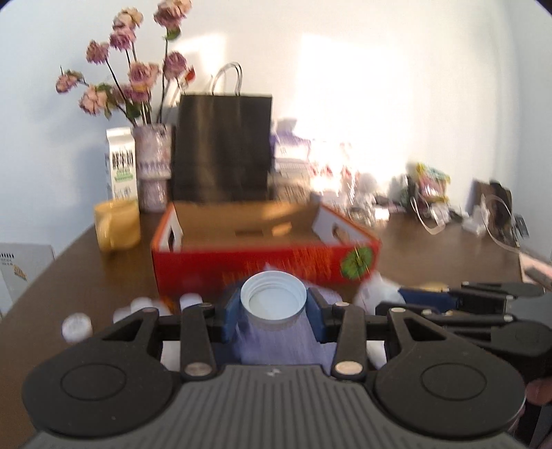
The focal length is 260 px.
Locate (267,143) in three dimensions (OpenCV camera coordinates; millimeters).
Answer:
(-19, -231, 657)

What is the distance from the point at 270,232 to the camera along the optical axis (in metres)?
0.56

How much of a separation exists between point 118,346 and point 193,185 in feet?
2.12

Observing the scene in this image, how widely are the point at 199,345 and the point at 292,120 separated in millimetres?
680

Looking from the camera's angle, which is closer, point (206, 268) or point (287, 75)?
point (206, 268)

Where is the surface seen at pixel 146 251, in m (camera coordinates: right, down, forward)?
(-0.235, 0.039, 0.434)

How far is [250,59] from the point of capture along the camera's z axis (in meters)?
0.67

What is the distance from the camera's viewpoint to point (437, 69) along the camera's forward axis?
77.7 centimetres

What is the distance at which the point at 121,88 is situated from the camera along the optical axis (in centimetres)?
52.9

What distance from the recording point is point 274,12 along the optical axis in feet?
2.03

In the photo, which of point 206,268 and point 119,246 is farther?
point 119,246

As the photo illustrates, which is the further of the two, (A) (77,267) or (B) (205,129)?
(B) (205,129)

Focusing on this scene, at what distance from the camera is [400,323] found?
8.1cm

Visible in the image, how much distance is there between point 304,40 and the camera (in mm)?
673

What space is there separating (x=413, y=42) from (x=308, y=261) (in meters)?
1.03

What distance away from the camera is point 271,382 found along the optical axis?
2.14 inches

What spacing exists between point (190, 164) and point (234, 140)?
0.437 ft
